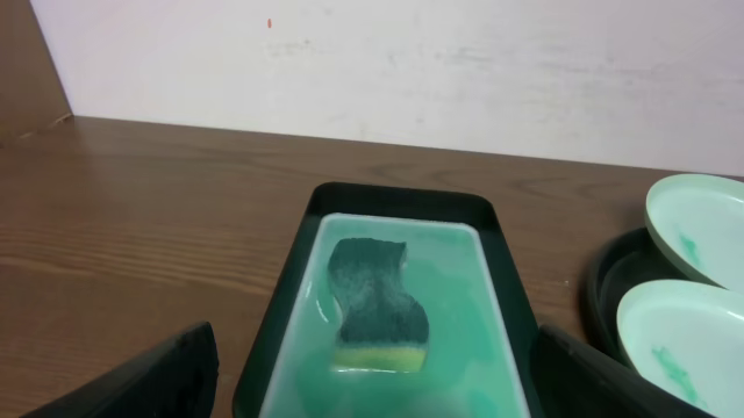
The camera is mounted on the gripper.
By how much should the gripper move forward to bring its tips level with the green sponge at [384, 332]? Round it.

That'd be 15cm.

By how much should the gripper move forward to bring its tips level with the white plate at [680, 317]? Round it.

That'd be 17cm.

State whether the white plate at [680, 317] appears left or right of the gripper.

Right.

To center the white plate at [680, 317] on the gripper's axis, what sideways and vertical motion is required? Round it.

You'd move 26cm right and 15cm down.

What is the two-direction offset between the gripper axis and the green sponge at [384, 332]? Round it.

Move 1cm right and 14cm down.

